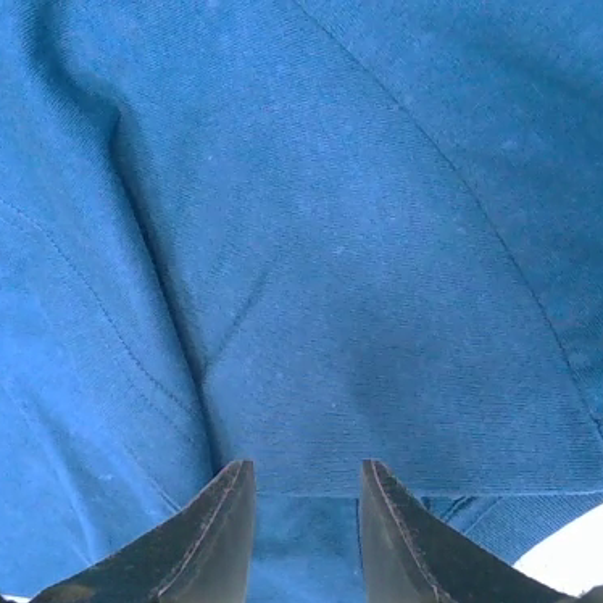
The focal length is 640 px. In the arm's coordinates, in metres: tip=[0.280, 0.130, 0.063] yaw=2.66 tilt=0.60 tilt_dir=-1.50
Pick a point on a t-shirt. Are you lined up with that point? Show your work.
T-shirt: at (492, 249)
Spot straight below the gripper: (361, 403)
Gap right in the image: about 0.034 m
Gap up in the image: about 0.047 m
Image right, in the arm's axes = (cos(yaw), sin(yaw)) = (cos(2.66), sin(2.66)) = (-0.886, 0.463)
Image up, in the arm's axes = (-sin(yaw), cos(yaw)) = (-0.463, -0.886)
Move = gap right * image right + gap up * image up = 0.034 * (-0.886, 0.463) + 0.047 * (-0.463, -0.886) = (-0.052, -0.026) m
Goal = tip + move = (0.280, 0.130) + (-0.052, -0.026) = (0.228, 0.104) m
Distance to move = sqrt((-0.052)^2 + (-0.026)^2) = 0.058 m
Lined up (within 0.02 m)? 0.058 >= 0.02, so no
